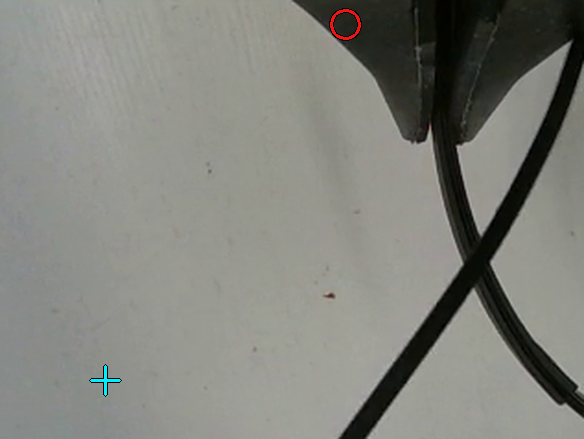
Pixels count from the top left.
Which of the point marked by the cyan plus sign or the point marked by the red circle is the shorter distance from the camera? the point marked by the red circle
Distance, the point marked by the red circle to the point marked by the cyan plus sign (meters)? 0.336 meters
